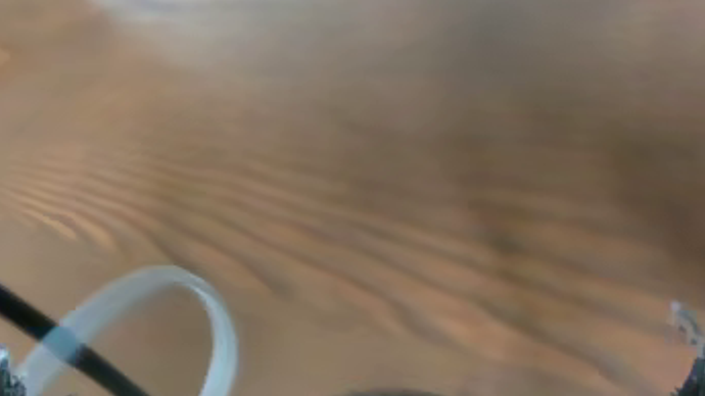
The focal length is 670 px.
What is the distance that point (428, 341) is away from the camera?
11.03 inches

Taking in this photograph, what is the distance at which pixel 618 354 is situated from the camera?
234mm

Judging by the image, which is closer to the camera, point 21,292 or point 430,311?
point 430,311

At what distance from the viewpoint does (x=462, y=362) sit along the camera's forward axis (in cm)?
26.7

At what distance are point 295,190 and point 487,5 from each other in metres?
0.146

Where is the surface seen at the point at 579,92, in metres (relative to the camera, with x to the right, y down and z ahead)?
(0.100, -0.046, 0.294)

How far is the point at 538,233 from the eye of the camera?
274 mm

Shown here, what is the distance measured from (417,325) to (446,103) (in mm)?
117

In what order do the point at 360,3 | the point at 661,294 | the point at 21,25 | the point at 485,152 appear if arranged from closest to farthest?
the point at 661,294 → the point at 485,152 → the point at 360,3 → the point at 21,25

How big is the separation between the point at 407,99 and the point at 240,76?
0.534 feet

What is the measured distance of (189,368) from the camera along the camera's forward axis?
1.178 feet

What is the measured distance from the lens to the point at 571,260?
10.24 inches

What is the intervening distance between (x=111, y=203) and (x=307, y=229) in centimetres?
21.3

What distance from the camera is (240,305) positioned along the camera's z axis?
0.360 m

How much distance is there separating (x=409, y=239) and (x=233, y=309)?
0.365 feet

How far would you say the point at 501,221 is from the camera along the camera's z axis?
28.7cm

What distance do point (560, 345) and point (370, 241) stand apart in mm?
109

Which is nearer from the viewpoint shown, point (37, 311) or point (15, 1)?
point (37, 311)

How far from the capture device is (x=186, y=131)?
0.479m

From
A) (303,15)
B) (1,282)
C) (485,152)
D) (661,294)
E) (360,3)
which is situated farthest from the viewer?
(1,282)

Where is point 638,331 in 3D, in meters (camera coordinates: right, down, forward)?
(0.099, 0.046, 0.233)

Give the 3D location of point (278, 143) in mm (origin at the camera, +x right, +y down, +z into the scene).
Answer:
(-45, -33, 406)

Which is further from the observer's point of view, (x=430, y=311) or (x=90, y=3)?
(x=90, y=3)
